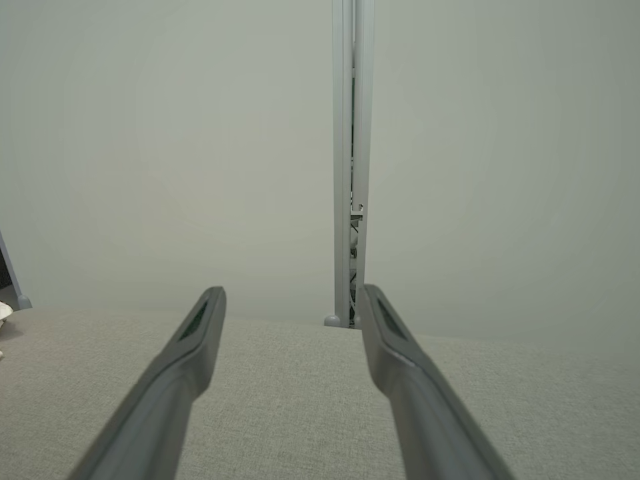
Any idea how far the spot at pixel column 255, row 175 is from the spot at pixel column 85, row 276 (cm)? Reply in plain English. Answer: The actual distance between the spot at pixel column 255, row 175 and the spot at pixel column 85, row 276 is close to 56.9 centimeters.
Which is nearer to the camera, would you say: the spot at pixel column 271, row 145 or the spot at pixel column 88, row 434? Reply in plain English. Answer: Of the spot at pixel column 271, row 145 and the spot at pixel column 88, row 434, the shallower in depth is the spot at pixel column 88, row 434.
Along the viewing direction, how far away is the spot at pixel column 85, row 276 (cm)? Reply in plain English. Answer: From where the picture was taken, the spot at pixel column 85, row 276 is about 83.1 centimeters away.
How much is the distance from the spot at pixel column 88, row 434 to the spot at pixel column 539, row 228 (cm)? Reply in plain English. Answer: A string stretched from the spot at pixel column 88, row 434 to the spot at pixel column 539, row 228 would measure 76.9 centimeters.
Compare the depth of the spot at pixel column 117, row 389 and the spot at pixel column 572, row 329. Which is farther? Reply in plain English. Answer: Of the two, the spot at pixel column 117, row 389 and the spot at pixel column 572, row 329, the farther is the spot at pixel column 572, row 329.
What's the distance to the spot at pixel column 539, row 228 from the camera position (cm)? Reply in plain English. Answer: The estimated depth of the spot at pixel column 539, row 228 from the camera is 66.3 centimeters.
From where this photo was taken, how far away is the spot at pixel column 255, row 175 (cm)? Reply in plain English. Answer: Seen from the camera, the spot at pixel column 255, row 175 lies at a depth of 71.2 centimeters.
